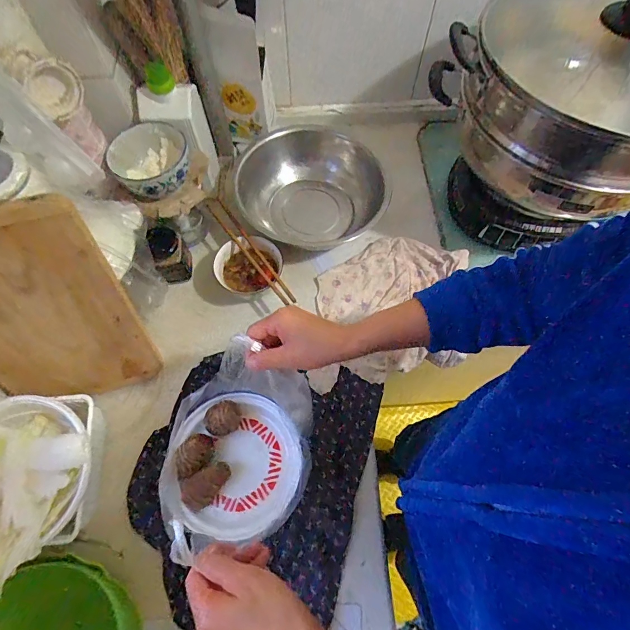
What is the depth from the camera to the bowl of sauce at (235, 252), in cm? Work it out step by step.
Opposite edges: (212, 266), (282, 266)
Real size across the line of sight: about 11.8 cm
Size in the image = 282 - 212 = 70 px
Focal length: about 380 px
Distance = focal length * real size / size in the image = 380 * 11.8 / 70 = 64.1 cm
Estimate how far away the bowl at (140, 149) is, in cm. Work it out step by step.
Opposite edges: (105, 160), (189, 160)
Real size across the line of sight: about 12.6 cm
Size in the image = 189 - 105 = 84 px
Distance = focal length * real size / size in the image = 380 * 12.6 / 84 = 57.0 cm
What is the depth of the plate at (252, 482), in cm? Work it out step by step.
Opposite edges: (234, 392), (233, 543)
Real size across the line of sight: about 18.0 cm
Size in the image = sqrt((234 - 233)^2 + (543 - 392)^2) = 151 px
Distance = focal length * real size / size in the image = 380 * 18.0 / 151 = 45.3 cm
